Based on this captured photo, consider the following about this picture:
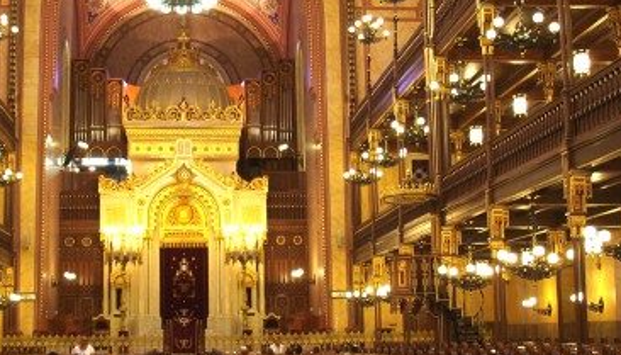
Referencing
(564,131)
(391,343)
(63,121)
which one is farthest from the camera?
(63,121)

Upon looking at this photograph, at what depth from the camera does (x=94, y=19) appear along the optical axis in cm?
4694

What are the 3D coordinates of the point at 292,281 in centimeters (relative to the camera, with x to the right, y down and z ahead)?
(-77, 445, 4044)

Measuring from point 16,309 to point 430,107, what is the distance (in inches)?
680

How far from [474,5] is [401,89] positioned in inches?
280

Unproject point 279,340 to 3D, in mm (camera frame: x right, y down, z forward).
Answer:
(-1160, 6003, 34537)

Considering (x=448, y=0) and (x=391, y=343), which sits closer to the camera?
(x=448, y=0)

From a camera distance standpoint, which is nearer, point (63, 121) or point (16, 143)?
point (16, 143)

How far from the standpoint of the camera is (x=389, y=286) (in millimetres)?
28127

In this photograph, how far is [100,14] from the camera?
46975 mm

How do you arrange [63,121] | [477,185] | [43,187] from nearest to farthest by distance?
[477,185] → [43,187] → [63,121]

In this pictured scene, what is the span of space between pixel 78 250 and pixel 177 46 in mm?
12066

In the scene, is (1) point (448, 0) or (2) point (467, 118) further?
(2) point (467, 118)

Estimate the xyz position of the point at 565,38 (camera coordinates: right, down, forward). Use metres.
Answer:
(4.77, -2.59, 18.19)

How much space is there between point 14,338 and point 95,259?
738cm

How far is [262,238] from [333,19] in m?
9.57

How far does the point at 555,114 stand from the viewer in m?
18.6

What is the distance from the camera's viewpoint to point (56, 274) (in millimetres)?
39070

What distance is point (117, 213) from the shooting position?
39.7 m

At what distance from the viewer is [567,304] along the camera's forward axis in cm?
3368

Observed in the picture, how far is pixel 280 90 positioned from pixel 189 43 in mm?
5021

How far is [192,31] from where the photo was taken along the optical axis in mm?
49343

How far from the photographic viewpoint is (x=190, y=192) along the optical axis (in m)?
40.9
